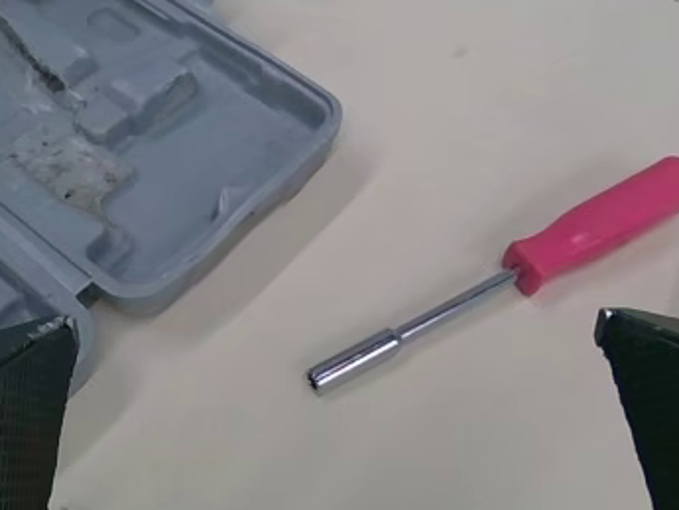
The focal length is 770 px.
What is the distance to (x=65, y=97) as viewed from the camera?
32.3 cm

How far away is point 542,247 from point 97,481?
0.606 ft

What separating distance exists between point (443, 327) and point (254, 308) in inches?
2.83

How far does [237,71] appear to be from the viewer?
0.344 meters

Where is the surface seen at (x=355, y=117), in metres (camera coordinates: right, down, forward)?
(0.007, -0.062, 0.351)

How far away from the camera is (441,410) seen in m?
0.278

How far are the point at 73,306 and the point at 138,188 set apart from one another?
0.065 m

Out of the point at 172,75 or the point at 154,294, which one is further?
the point at 172,75

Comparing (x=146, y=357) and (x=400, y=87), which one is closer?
(x=146, y=357)

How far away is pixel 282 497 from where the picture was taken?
25.1 centimetres

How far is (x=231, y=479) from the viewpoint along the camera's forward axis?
25.1 centimetres

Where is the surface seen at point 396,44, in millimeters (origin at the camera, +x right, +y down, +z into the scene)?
(27, -103, 384)

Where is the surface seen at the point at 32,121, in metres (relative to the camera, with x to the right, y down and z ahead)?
(-0.129, -0.056, 0.313)

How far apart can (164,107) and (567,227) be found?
17.3cm

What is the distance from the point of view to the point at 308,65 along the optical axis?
14.44 inches

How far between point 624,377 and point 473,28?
32.7cm

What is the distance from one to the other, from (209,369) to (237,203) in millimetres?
63

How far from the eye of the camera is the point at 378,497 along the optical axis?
0.843ft

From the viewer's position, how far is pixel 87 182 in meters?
0.297

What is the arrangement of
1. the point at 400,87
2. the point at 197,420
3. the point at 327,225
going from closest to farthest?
the point at 197,420 < the point at 327,225 < the point at 400,87

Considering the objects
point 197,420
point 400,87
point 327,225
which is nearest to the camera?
point 197,420

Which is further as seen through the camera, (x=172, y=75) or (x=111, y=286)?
(x=172, y=75)

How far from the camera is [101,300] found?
0.277m
